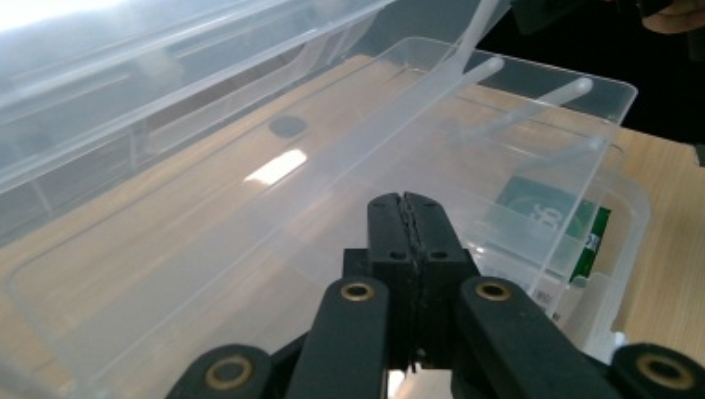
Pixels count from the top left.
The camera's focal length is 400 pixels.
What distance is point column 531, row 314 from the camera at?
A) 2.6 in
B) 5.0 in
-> A
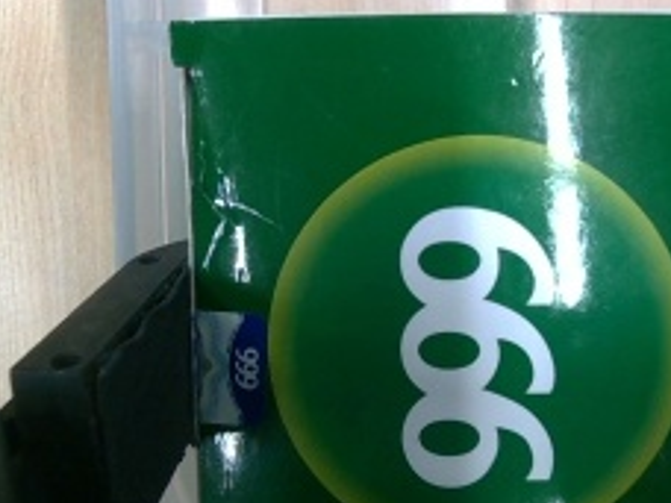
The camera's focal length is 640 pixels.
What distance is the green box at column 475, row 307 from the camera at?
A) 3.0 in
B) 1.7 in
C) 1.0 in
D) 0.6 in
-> A
